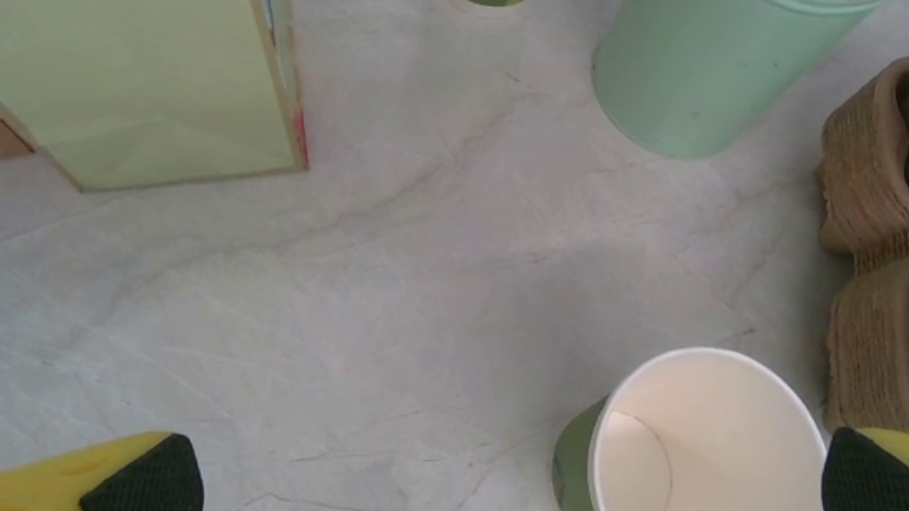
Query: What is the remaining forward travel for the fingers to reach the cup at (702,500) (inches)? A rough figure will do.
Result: Estimated 6 in.
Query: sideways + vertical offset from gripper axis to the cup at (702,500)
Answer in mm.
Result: Move the gripper 90 mm right and 176 mm down.
